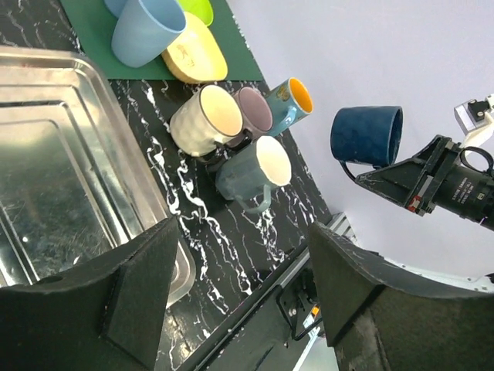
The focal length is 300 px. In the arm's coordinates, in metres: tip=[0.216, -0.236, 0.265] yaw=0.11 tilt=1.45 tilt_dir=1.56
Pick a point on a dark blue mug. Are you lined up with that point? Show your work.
Dark blue mug: at (366, 133)
Spot straight below the gripper: (68, 296)
Offset right in the picture ~ 0.241 m
Offset up in the picture ~ 0.218 m
Picture right, in the arm's axes = (cos(yaw), sin(yaw)) = (cos(0.11), sin(0.11)) = (0.994, 0.110)
Picture up, in the arm's axes = (-sin(yaw), cos(yaw)) = (-0.110, 0.994)
Move = offset right * picture right + offset up * picture up = 0.241 * (0.994, 0.110) + 0.218 * (-0.110, 0.994) = (0.216, 0.243) m
Target = tip + move = (0.216, -0.236) + (0.216, 0.243) = (0.432, 0.007) m
Length of the move = sqrt(0.216**2 + 0.243**2) = 0.325 m
Lined up (within 0.02 m)? 0.325 >= 0.02, so no
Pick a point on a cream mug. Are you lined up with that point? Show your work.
Cream mug: at (206, 123)
Spot straight below the gripper: (68, 296)
Offset right in the picture ~ 0.087 m
Offset up in the picture ~ 0.237 m
Picture right, in the arm's axes = (cos(yaw), sin(yaw)) = (cos(0.11), sin(0.11)) = (0.994, 0.110)
Picture up, in the arm's axes = (-sin(yaw), cos(yaw)) = (-0.110, 0.994)
Move = offset right * picture right + offset up * picture up = 0.087 * (0.994, 0.110) + 0.237 * (-0.110, 0.994) = (0.060, 0.245) m
Target = tip + move = (0.216, -0.236) + (0.060, 0.245) = (0.276, 0.009) m
Length of the move = sqrt(0.060**2 + 0.245**2) = 0.252 m
Lined up (within 0.02 m)? 0.252 >= 0.02, so no
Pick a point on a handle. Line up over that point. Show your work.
Handle: at (263, 206)
Spot straight below the gripper: (68, 296)
Offset right in the picture ~ 0.194 m
Offset up in the picture ~ 0.142 m
Picture right, in the arm's axes = (cos(yaw), sin(yaw)) = (cos(0.11), sin(0.11)) = (0.994, 0.110)
Picture up, in the arm's axes = (-sin(yaw), cos(yaw)) = (-0.110, 0.994)
Move = offset right * picture right + offset up * picture up = 0.194 * (0.994, 0.110) + 0.142 * (-0.110, 0.994) = (0.177, 0.162) m
Target = tip + move = (0.216, -0.236) + (0.177, 0.162) = (0.393, -0.074) m
Length of the move = sqrt(0.177**2 + 0.162**2) = 0.240 m
Lined up to begin with (within 0.02 m)? 0.240 >= 0.02, so no
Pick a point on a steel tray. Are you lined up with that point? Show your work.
Steel tray: at (79, 191)
Spot straight below the gripper: (68, 296)
Offset right in the picture ~ -0.022 m (measured in the arm's xy plane; from this camera angle, the point appears right of the landing spot)
Offset up in the picture ~ 0.113 m
Picture right, in the arm's axes = (cos(yaw), sin(yaw)) = (cos(0.11), sin(0.11)) = (0.994, 0.110)
Picture up, in the arm's axes = (-sin(yaw), cos(yaw)) = (-0.110, 0.994)
Move = offset right * picture right + offset up * picture up = -0.022 * (0.994, 0.110) + 0.113 * (-0.110, 0.994) = (-0.034, 0.110) m
Target = tip + move = (0.216, -0.236) + (-0.034, 0.110) = (0.182, -0.126) m
Length of the move = sqrt((-0.034)**2 + 0.110**2) = 0.115 m
Lined up (within 0.02 m)? 0.115 >= 0.02, so no
